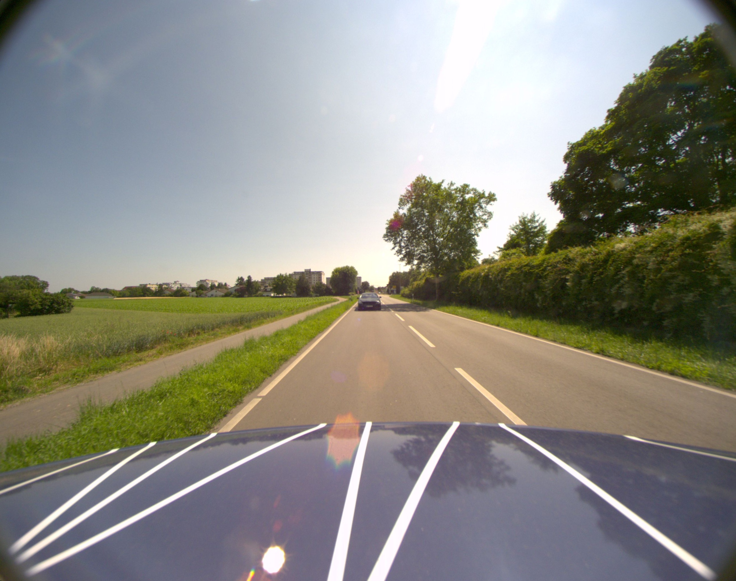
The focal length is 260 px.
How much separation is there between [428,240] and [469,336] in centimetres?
2431

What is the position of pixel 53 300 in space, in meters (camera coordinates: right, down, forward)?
(-44.85, 1.08, 36.66)

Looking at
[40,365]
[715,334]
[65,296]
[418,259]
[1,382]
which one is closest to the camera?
[715,334]

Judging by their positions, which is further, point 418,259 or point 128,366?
point 418,259

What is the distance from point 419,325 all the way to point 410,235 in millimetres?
20794

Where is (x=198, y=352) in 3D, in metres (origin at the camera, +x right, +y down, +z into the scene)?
(-6.82, 2.36, 10.29)

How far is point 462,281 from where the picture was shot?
69.0ft

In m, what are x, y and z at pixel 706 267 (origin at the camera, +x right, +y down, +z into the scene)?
(7.46, -0.57, 5.71)

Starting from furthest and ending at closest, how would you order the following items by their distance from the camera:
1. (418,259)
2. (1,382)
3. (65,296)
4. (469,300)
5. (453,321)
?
(65,296) > (418,259) > (469,300) > (453,321) > (1,382)

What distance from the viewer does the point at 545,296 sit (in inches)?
437

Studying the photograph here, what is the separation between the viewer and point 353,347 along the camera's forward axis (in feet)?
25.5

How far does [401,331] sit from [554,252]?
8.53 m

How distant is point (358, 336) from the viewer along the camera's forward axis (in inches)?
372

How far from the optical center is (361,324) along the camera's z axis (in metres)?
12.8

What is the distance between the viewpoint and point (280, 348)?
7.05 m

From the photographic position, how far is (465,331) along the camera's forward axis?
33.7ft

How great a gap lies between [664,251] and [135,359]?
16463 mm

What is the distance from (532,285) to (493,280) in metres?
3.65

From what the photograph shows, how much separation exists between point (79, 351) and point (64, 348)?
16.2 inches

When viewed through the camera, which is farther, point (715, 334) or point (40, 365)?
point (40, 365)

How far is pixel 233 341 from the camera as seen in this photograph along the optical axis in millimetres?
12501

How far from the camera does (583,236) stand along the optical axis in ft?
37.6

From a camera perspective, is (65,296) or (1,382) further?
(65,296)
